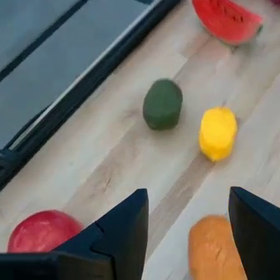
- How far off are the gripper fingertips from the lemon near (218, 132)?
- Close to 0.225 m.
